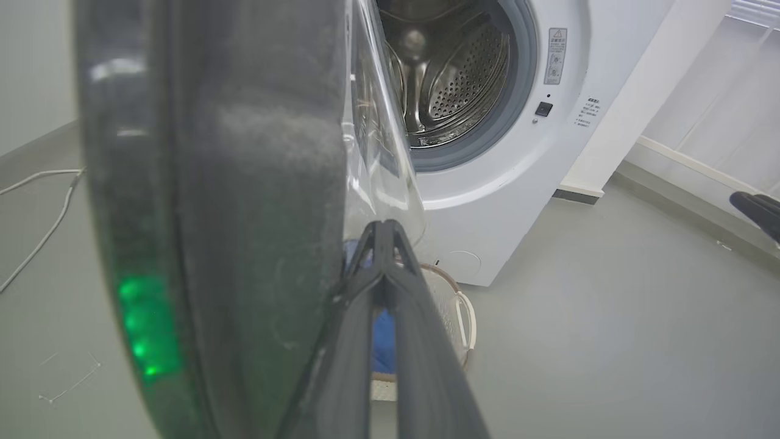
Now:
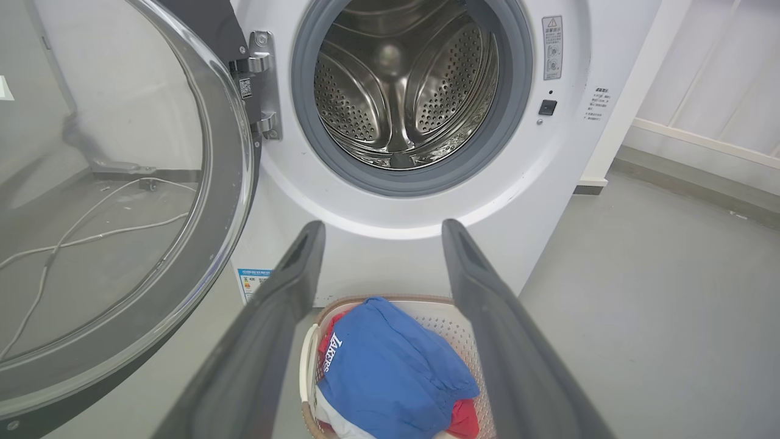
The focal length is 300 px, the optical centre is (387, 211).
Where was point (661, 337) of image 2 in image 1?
[619, 337]
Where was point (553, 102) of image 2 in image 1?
[549, 105]
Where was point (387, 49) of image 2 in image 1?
[413, 33]
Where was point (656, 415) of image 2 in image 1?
[598, 400]
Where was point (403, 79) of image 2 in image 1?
[423, 64]
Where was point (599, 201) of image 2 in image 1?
[593, 211]
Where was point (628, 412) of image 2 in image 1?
[573, 392]
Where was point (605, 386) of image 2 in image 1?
[557, 368]
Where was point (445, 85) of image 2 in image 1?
[461, 76]
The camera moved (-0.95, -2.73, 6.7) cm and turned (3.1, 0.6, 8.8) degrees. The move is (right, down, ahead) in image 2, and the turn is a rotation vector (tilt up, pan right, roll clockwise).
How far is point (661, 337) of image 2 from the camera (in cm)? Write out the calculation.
In image 1: (619, 337)
Lens distortion: too large to triangulate
Depth ≈ 70.4 cm
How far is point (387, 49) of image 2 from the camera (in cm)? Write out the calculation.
In image 1: (413, 33)
Lens distortion: small
Corrected for the turn = (413, 33) rotated by (-3.1, -0.6, -8.8) degrees = (384, 53)
Shift in y = 53 - 49 = 4 px, too small to triangulate
Depth ≈ 73.7 cm
